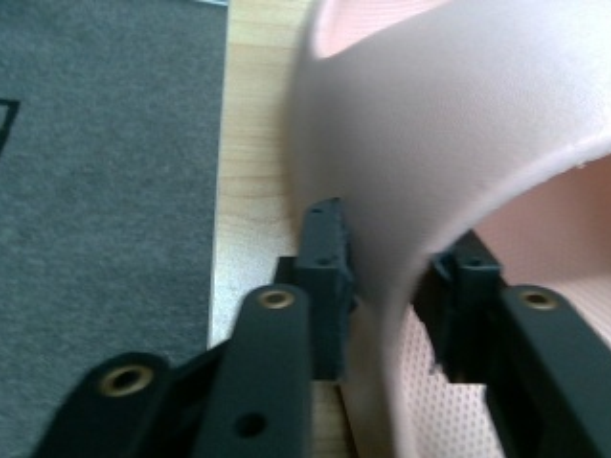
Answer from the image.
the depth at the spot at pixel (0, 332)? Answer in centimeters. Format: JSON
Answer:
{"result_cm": 70.8}
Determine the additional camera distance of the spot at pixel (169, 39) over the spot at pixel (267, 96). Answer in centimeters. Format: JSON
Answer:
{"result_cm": 83.1}
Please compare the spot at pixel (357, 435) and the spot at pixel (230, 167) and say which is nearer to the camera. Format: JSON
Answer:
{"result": "spot at pixel (357, 435)"}
